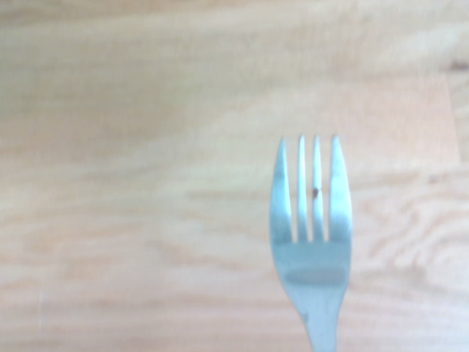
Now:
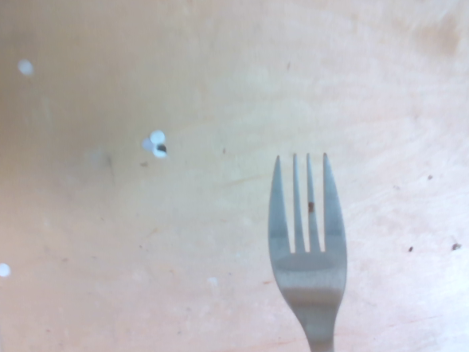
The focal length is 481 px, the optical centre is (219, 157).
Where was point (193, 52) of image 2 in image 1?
out of view
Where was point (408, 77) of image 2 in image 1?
out of view
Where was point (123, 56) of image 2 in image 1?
out of view
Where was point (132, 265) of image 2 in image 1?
out of view
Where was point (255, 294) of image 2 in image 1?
out of view
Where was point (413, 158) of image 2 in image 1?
out of view
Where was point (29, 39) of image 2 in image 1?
out of view
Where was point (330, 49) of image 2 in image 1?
out of view
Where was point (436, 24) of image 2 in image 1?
out of view
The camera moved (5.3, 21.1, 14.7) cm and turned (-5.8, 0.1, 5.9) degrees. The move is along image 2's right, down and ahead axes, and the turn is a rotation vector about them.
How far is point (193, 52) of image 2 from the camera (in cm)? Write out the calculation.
In image 1: out of view, so can't triangulate
Depth by eye ≈ 29.4 cm
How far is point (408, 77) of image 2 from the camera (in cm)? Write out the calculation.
In image 1: out of view, so can't triangulate
Depth by eye ≈ 29.5 cm
